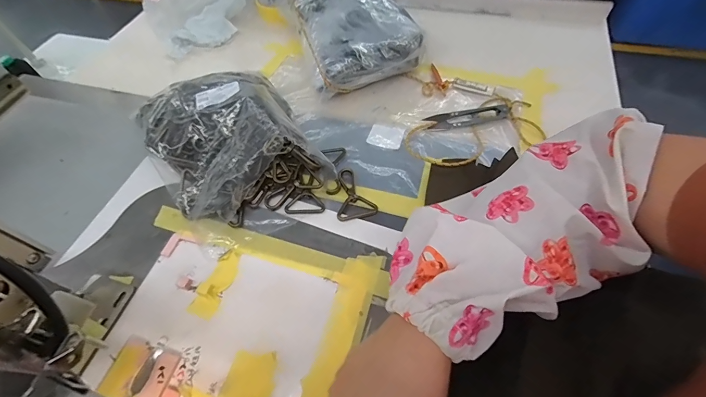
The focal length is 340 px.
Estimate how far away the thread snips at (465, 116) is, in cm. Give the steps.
Opposite edges: (423, 121), (509, 107)
Real span ≈ 10.8 cm
Span in pixels = sqrt((509 - 423)^2 + (121 - 107)^2) = 87 px
Distance = focal length * real span / span in pixels = 340 * 10.8 / 87 = 42.2 cm
